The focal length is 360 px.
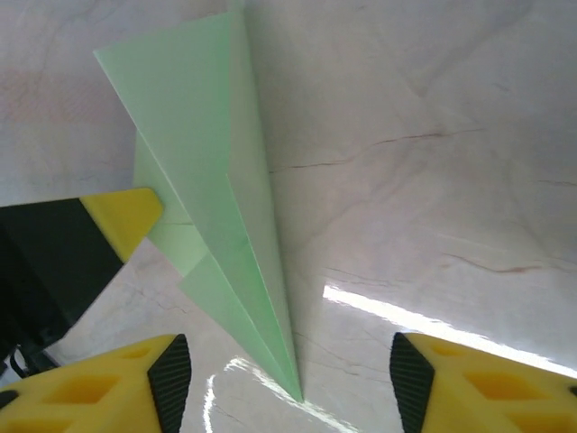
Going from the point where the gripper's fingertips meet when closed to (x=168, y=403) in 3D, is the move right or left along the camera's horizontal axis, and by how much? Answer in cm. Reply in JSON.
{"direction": "left", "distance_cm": 2.8}

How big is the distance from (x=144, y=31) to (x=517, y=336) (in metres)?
0.249

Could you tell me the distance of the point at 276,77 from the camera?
166 mm

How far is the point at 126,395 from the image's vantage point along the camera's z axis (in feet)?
0.201

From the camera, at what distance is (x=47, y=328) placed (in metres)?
0.158

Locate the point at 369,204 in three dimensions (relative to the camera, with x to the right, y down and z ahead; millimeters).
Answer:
(36, -6, 149)

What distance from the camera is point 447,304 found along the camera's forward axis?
0.137 meters

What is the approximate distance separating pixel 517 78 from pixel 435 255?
66 millimetres

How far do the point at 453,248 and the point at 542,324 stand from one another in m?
0.037

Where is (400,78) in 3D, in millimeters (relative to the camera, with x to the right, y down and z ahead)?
(44, -52, 132)

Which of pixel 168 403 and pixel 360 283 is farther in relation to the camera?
pixel 360 283

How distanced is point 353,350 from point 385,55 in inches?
5.06

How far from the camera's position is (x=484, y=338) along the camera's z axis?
0.430 ft

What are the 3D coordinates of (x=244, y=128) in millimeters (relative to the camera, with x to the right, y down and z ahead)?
(-18, -41, 165)

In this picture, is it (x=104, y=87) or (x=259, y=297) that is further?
(x=104, y=87)

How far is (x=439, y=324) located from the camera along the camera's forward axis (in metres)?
0.140

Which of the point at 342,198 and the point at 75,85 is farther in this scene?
the point at 75,85

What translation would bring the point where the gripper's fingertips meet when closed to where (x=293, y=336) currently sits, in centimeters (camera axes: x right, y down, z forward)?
(0.3, 2.8, 9.5)

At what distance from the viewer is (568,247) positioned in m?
0.111

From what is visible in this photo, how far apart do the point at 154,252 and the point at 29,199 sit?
233 mm

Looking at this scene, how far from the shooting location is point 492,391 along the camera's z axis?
0.228 ft

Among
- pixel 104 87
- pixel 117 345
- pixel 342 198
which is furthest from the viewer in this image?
pixel 117 345

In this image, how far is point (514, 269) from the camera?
0.398 ft

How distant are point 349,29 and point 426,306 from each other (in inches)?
4.54

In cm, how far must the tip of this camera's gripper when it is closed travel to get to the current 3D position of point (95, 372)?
4.6

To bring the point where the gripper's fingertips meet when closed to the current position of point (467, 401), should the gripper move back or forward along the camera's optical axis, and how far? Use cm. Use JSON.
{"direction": "back", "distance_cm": 3.5}

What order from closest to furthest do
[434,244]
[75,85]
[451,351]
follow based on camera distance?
[451,351] → [434,244] → [75,85]
